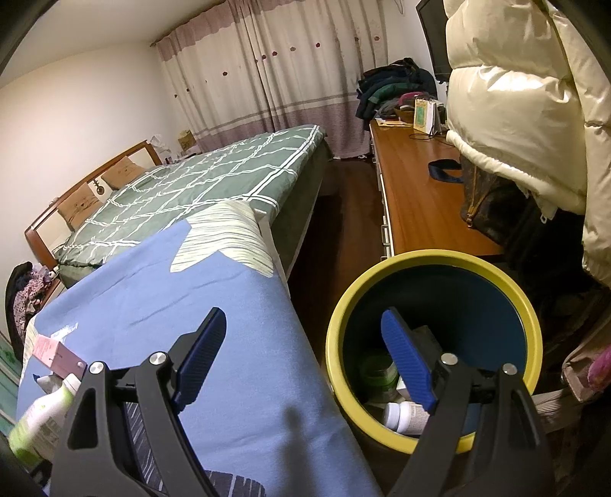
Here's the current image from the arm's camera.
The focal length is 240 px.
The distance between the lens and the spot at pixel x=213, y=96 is 2.46 m.
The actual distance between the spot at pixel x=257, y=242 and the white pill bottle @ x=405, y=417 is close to 0.29 m.
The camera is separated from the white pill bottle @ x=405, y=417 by 0.21 m.
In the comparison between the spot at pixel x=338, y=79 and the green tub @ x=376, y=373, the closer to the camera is the green tub @ x=376, y=373.
